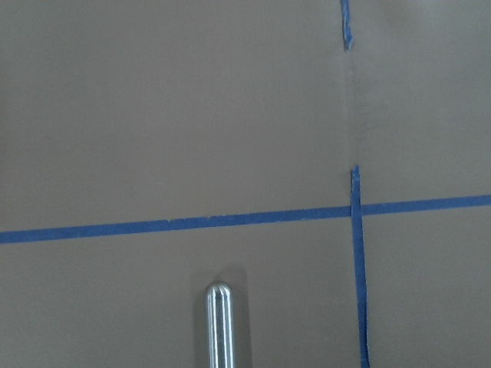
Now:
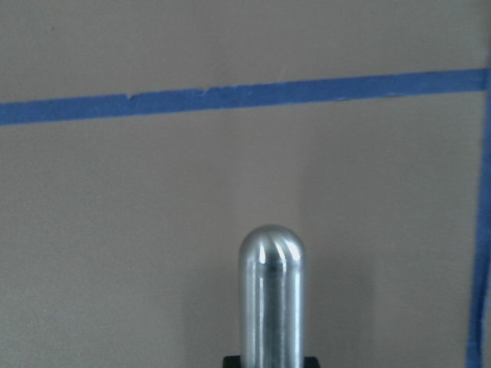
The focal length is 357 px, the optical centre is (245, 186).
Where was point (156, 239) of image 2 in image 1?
[179, 299]
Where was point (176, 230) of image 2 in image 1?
[190, 293]
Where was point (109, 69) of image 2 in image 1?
[159, 207]
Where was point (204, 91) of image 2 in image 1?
[208, 218]
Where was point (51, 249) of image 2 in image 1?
[118, 306]
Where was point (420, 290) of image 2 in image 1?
[328, 326]
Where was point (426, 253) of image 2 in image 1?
[330, 304]
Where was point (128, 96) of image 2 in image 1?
[168, 221]
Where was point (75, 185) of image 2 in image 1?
[136, 268]
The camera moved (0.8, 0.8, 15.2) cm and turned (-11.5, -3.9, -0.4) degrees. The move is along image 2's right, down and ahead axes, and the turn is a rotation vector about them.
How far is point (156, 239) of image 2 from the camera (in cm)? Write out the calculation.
Match in image 1: (179, 299)
Lens distortion: small
Corrected for the turn = (179, 299) rotated by (11.5, 3.9, 0.4) degrees = (206, 223)
Disparity in x = 206 - 156 = 50 px
Pixels from centre = 206 - 245 = -39 px
Depth = (focal length · move right - pixels from centre · move ahead) / disparity = (357 · 0.8 - (-39) · 15.2) / 50 = (285.6 - (-592.8)) / 50 = 878.4 / 50 = 17.6 cm
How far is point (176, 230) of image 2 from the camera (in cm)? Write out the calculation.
Match in image 1: (190, 293)
Lens distortion: small
Corrected for the turn = (190, 293) rotated by (11.5, 3.9, 0.4) degrees = (216, 218)
Disparity in x = 216 - 176 = 40 px
Pixels from centre = 216 - 245 = -29 px
Depth = (focal length · move right - pixels from centre · move ahead) / disparity = (357 · 0.8 - (-29) · 15.2) / 40 = (285.6 - (-440.8)) / 40 = 726.4 / 40 = 18.2 cm
